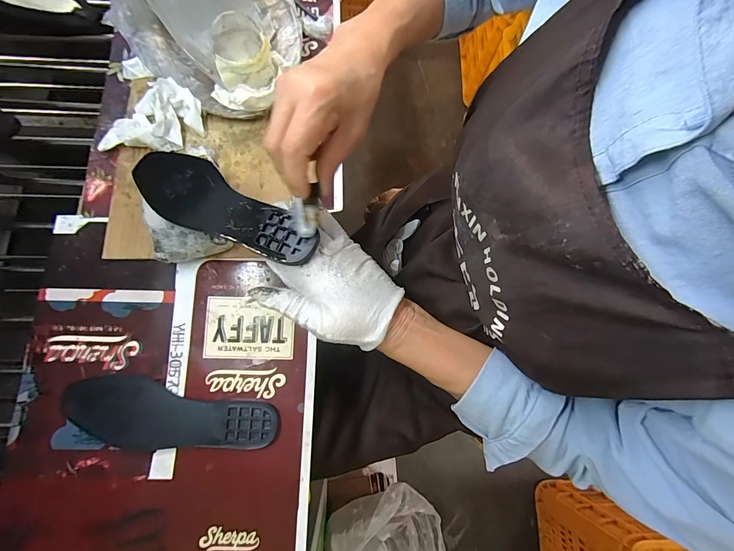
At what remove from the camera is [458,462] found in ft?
3.75

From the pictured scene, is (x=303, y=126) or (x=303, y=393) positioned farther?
(x=303, y=393)

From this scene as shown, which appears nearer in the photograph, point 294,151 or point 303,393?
point 294,151

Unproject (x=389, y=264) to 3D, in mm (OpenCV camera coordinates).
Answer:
(28, -14, 419)

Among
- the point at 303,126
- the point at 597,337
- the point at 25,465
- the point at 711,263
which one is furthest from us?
the point at 25,465

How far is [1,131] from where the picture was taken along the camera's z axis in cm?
42.4

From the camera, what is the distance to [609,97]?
0.17m

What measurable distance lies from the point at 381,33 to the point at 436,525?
1079 millimetres

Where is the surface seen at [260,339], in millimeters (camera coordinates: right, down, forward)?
(-127, 76, 403)

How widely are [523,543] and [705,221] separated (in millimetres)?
1370

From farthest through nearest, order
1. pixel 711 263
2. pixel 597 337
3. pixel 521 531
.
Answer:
pixel 521 531
pixel 597 337
pixel 711 263

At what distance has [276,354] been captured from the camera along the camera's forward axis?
40.1cm

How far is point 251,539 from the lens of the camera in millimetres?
356

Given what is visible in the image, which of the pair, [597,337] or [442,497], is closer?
[597,337]

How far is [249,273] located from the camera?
414mm

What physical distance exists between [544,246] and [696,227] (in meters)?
0.06

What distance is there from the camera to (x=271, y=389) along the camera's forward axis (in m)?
0.39

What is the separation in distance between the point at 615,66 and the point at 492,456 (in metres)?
0.31

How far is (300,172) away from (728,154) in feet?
0.73

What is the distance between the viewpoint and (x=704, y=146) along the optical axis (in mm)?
127

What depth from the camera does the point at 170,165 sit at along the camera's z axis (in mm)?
365

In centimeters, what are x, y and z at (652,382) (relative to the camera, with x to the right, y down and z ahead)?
(13.8, 5.1, 16.3)

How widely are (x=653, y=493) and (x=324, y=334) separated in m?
0.24
